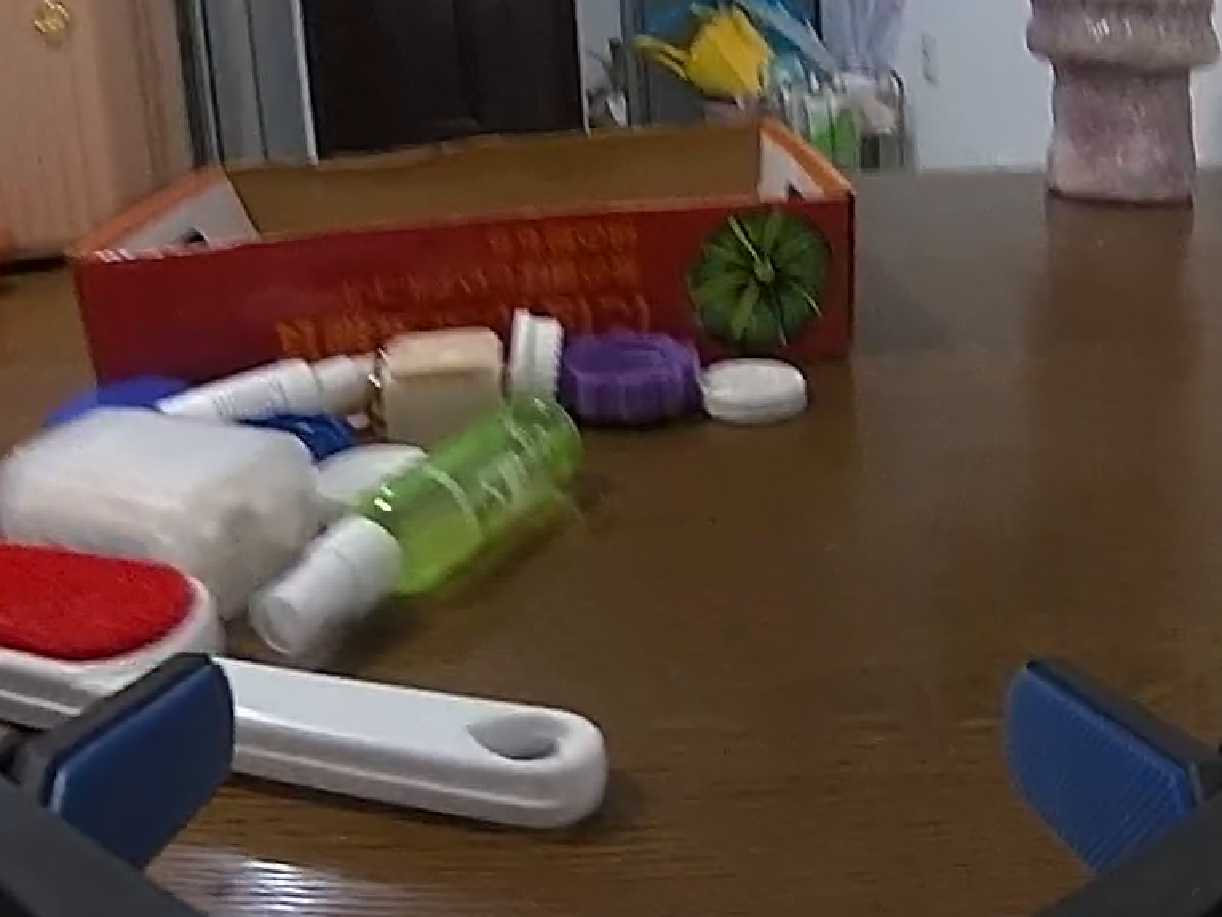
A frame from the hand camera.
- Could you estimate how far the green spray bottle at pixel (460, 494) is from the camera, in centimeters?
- 32.6cm.
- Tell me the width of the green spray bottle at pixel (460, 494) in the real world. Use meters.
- 0.032m.
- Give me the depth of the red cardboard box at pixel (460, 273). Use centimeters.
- 44.3cm.
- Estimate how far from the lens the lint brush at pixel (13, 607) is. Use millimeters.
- 260mm.
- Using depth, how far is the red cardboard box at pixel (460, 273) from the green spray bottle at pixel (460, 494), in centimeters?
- 13.8cm.
